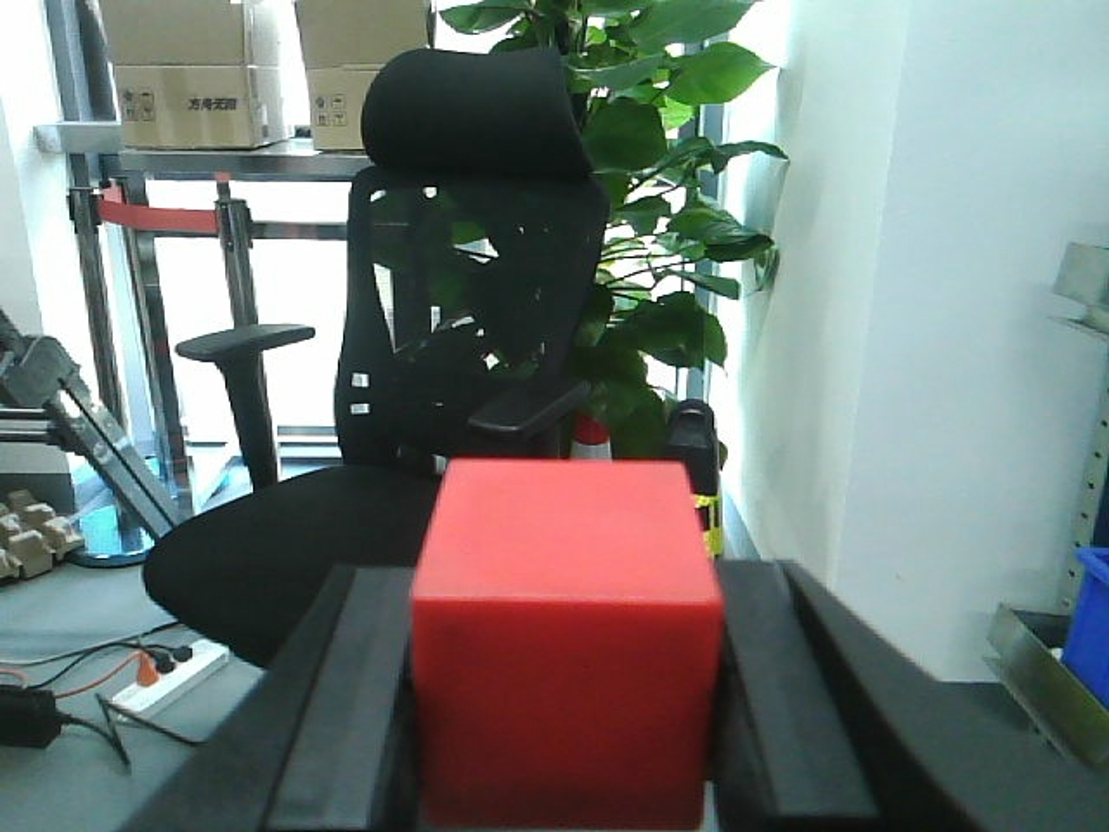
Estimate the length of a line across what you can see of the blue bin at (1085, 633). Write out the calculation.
Real span ≈ 17.8 cm
Opposite edges: (1085, 548), (1085, 685)
Span in pixels = 685 - 548 = 137 px
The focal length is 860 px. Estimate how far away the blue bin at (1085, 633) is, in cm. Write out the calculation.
Depth = focal length × real span / span in pixels = 860 × 17.8 / 137 = 111.7 cm
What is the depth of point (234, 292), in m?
1.754
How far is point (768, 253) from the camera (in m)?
1.743
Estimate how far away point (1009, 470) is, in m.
1.293
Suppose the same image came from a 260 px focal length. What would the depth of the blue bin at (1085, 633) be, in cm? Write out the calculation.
Depth = focal length × real span / span in pixels = 260 × 17.8 / 137 = 33.8 cm
